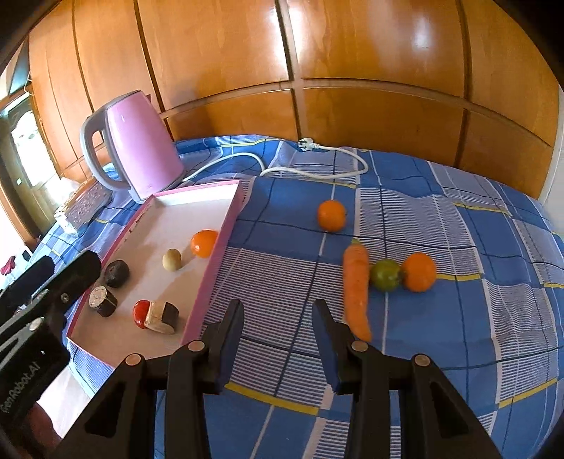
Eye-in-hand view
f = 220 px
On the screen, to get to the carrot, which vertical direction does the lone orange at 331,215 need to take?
Down.
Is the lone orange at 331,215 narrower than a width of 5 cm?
Yes.
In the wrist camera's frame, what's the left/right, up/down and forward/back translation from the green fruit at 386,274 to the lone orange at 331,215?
Left: 3.7 cm, up: 6.3 cm, forward: 6.6 cm.
